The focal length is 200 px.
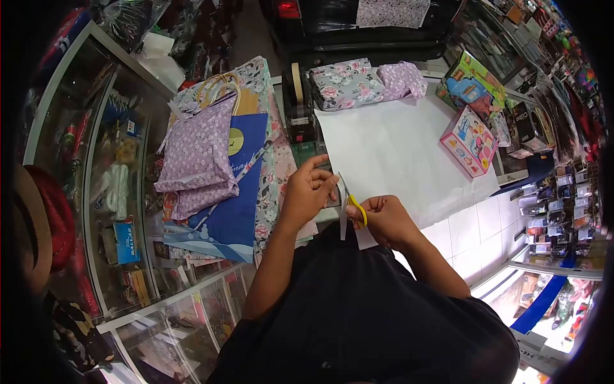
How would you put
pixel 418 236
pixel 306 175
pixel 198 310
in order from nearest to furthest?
pixel 418 236
pixel 306 175
pixel 198 310

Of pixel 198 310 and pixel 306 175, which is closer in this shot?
pixel 306 175

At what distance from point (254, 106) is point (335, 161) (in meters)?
0.24

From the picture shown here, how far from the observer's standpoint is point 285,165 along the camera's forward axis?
0.41 m

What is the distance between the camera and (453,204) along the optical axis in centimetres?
38.6

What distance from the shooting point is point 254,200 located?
0.39 meters

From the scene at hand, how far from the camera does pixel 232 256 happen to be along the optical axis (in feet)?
1.23

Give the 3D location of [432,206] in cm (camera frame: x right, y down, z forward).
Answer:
(26.8, 4.0, 38.6)

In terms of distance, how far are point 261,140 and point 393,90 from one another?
1.067 feet

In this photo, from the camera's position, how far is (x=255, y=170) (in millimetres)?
400

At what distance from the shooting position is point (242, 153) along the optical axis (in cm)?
41.4

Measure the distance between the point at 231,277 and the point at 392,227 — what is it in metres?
1.04

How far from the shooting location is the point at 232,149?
0.42 m

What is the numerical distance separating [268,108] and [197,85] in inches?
10.52

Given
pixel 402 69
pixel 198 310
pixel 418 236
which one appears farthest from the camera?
pixel 198 310

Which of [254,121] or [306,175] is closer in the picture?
[306,175]

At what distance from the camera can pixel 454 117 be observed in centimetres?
41.5

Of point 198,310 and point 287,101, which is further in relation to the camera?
point 198,310

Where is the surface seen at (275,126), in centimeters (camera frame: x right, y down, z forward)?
(-8.7, -13.8, 42.0)

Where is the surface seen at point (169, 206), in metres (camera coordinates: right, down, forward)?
(-0.361, 0.044, 0.390)

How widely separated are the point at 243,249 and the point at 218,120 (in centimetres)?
27.1

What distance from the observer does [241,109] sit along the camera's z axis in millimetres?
429

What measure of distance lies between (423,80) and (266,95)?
15.60 inches
